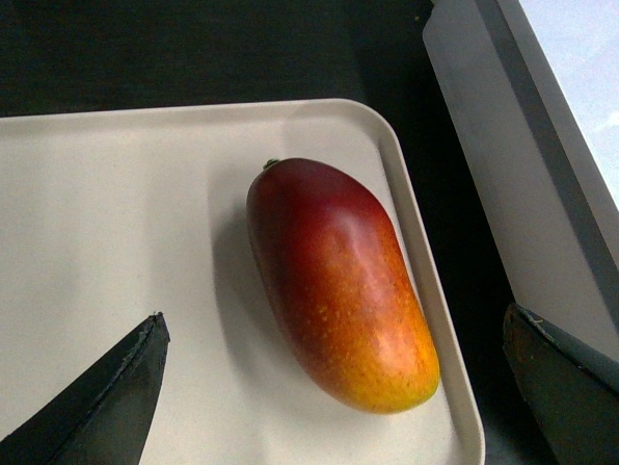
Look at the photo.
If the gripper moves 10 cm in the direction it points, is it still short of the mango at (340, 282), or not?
no
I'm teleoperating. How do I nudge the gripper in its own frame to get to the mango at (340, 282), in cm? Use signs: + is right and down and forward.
(+0.7, +2.4, +4.4)
